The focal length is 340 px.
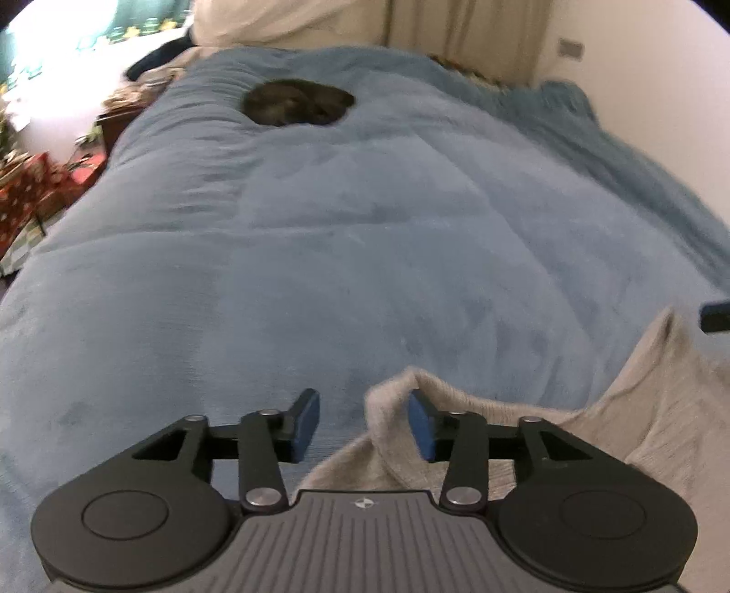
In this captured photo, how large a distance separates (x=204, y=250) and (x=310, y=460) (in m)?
0.221

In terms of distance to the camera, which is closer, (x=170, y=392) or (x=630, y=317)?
(x=170, y=392)

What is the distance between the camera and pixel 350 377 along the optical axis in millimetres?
215

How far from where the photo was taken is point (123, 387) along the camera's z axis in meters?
0.176

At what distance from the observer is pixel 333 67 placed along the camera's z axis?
907 mm

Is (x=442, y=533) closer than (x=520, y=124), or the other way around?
(x=442, y=533)

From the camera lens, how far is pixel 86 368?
17.5cm

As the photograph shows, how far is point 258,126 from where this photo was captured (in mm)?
625

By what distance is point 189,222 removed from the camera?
317mm

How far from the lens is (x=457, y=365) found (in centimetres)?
22.8

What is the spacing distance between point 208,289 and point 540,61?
185.1 centimetres

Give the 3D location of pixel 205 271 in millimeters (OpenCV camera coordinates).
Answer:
(-142, -40, 267)

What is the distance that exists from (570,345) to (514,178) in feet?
0.993

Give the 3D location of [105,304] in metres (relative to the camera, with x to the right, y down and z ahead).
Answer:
(-0.219, -0.011, 0.219)

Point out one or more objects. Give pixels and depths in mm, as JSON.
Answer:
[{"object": "plush blue blanket", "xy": [319, 237], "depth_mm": 319}, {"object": "pale beige knitted garment", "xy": [638, 410], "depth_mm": 186}]

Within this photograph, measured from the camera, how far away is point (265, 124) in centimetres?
65.5

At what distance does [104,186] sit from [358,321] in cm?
47.1

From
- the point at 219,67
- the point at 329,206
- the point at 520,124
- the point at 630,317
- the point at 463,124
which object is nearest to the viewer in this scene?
the point at 630,317
